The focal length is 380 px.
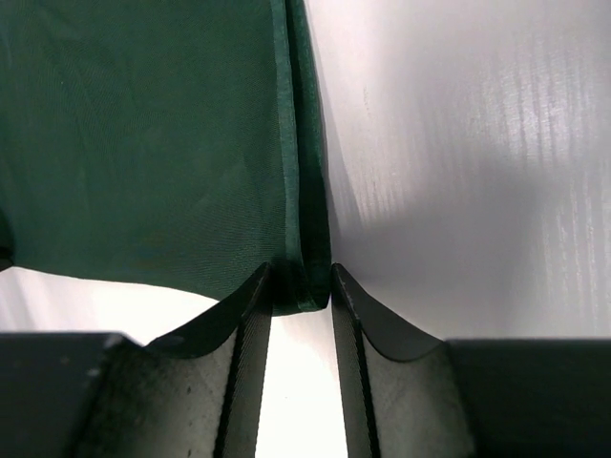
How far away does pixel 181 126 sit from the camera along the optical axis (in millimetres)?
186

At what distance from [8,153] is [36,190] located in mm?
51

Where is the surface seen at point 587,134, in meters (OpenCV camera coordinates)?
(0.071, -0.024, 0.093)

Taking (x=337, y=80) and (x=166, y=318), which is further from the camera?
(x=166, y=318)

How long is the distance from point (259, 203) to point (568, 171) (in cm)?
11.1

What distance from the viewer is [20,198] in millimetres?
339

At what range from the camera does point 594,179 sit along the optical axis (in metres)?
0.095

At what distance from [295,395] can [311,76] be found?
0.152 metres

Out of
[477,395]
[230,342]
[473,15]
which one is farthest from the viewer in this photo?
[473,15]

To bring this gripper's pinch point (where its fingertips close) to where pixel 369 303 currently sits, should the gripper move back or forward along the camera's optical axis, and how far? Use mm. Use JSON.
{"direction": "back", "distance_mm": 47}

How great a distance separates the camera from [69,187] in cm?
27.9

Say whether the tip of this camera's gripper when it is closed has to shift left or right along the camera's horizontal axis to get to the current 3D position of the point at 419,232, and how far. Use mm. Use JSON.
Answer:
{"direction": "right", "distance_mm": 41}

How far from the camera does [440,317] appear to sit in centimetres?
13.1

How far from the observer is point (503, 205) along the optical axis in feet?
0.359

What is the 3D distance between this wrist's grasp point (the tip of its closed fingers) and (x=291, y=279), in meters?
0.005

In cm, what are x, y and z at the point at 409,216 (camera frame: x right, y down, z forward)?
(3.5, -0.4, 12.8)

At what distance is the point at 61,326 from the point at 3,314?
0.296 meters

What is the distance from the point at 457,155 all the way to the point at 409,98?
23 millimetres

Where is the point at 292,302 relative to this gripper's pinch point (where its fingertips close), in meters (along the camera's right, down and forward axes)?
(-0.003, 0.013, 0.005)

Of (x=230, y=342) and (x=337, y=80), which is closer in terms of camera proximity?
(x=230, y=342)

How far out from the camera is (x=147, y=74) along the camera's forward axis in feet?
0.627

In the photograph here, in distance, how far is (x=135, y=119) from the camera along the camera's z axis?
208 mm

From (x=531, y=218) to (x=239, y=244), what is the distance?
120 millimetres

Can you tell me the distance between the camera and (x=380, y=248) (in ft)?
0.454

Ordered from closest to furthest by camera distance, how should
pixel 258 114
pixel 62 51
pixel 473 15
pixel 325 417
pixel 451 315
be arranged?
pixel 473 15, pixel 451 315, pixel 258 114, pixel 325 417, pixel 62 51

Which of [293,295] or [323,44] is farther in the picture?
[293,295]

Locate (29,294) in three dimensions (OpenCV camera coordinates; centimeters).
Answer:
(-35.3, 8.4, 47.0)
